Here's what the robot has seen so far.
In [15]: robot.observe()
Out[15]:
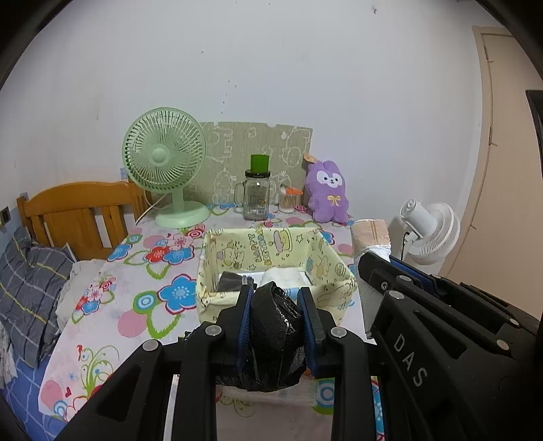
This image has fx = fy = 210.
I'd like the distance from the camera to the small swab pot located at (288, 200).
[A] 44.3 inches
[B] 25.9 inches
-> B
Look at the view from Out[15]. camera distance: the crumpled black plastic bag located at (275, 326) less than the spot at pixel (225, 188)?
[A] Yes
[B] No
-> A
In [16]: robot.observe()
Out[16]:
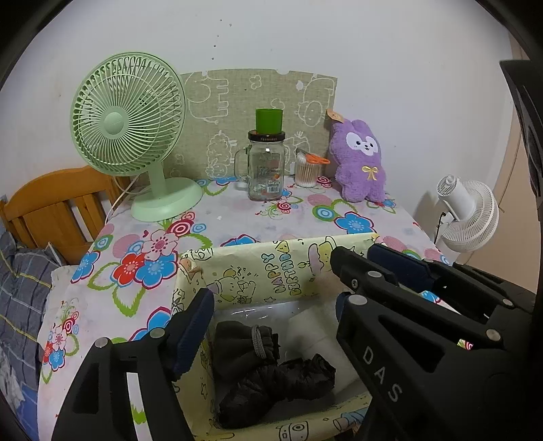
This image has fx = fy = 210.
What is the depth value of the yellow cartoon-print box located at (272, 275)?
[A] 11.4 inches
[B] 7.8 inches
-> B
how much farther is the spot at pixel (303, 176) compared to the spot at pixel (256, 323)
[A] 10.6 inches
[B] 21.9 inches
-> A
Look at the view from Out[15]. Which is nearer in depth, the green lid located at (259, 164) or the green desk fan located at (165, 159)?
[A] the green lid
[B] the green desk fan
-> B
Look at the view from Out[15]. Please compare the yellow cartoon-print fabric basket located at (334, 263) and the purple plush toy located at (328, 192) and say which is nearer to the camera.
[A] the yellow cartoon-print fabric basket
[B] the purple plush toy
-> A
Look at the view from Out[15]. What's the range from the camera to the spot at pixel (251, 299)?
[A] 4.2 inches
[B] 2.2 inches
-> A
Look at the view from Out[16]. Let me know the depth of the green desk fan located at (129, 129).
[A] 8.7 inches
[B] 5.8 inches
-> A
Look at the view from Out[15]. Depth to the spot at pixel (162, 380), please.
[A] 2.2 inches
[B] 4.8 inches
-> A
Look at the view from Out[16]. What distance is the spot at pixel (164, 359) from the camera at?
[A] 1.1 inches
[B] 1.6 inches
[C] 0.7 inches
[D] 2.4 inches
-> D
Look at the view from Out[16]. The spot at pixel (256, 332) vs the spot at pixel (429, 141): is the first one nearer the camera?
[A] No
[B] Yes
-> B
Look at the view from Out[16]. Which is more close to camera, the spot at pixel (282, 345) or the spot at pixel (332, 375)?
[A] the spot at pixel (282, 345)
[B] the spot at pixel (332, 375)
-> B
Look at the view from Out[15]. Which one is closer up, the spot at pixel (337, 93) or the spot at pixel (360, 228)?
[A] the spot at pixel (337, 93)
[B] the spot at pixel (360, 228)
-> B
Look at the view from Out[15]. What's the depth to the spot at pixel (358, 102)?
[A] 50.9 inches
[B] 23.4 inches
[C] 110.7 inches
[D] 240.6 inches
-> B
